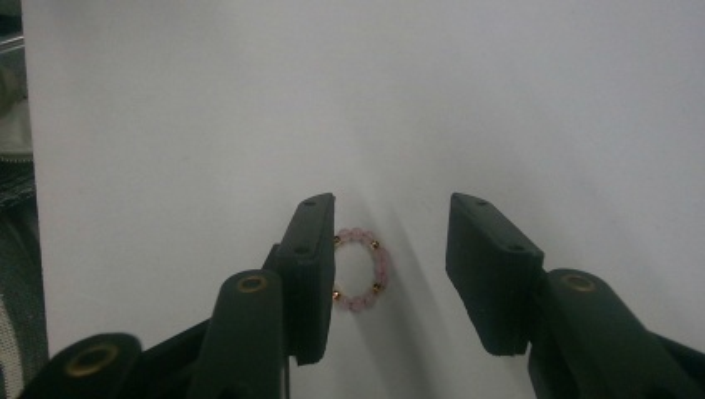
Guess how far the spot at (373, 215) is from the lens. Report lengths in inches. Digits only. 5.2
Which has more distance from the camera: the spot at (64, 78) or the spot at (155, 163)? spot at (64, 78)
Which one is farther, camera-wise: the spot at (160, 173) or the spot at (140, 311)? spot at (160, 173)
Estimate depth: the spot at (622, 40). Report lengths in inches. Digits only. 6.1
